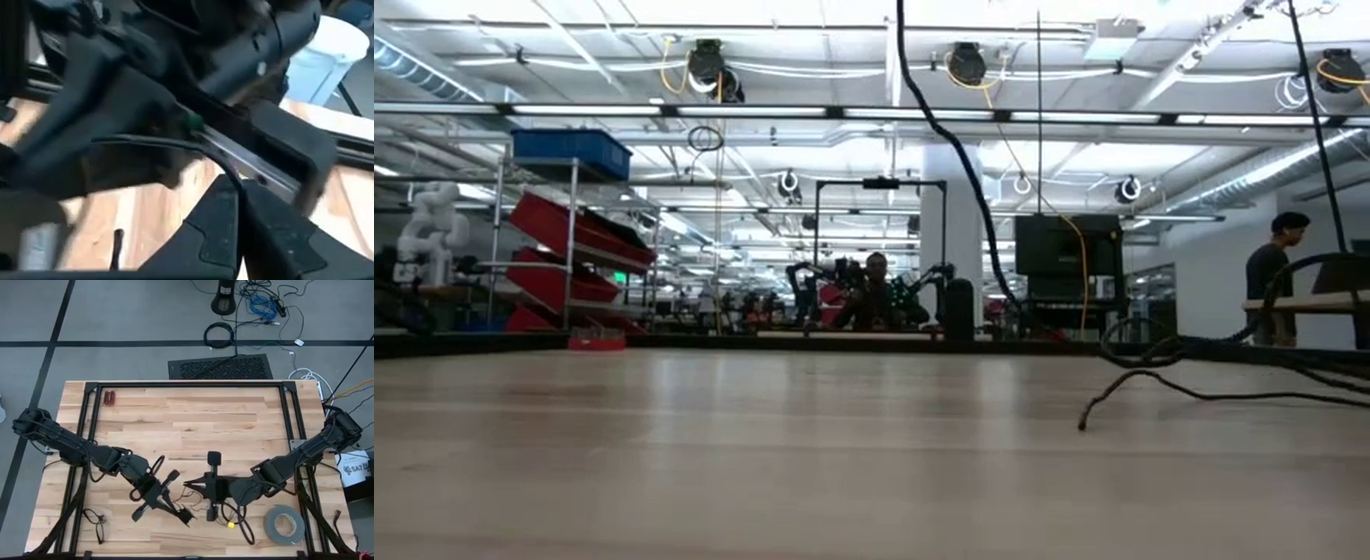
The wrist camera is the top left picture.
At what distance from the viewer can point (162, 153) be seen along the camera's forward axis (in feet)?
0.539

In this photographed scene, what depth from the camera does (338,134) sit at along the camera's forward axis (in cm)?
70.5

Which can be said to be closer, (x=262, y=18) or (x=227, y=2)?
(x=227, y=2)

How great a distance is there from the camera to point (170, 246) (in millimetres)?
66

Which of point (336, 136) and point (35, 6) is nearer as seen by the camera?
point (35, 6)

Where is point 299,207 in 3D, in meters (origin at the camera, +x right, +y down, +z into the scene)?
(0.042, 0.025, 0.138)

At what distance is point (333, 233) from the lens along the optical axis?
53.2 centimetres

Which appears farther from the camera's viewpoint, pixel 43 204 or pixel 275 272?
pixel 43 204

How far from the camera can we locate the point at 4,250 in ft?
0.435

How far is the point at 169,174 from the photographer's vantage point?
17.2cm

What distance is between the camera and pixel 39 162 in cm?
14.1

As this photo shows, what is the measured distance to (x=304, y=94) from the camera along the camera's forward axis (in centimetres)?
181.7

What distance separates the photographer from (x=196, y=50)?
6.32 inches

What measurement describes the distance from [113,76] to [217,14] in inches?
2.02

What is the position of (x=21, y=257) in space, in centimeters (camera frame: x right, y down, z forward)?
(-6.0, 4.3, 14.0)

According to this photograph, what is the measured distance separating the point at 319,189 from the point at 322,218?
0.450 m

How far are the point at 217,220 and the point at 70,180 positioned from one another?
0.088 metres

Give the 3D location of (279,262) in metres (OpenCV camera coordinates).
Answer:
(0.017, 0.022, 0.068)

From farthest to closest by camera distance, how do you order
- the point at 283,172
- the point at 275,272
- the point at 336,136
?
the point at 336,136, the point at 283,172, the point at 275,272

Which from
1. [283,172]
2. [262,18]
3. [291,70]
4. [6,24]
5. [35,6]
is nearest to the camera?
[283,172]

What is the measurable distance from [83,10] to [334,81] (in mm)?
1792

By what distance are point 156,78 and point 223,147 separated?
42 millimetres

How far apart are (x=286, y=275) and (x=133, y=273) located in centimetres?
3.7
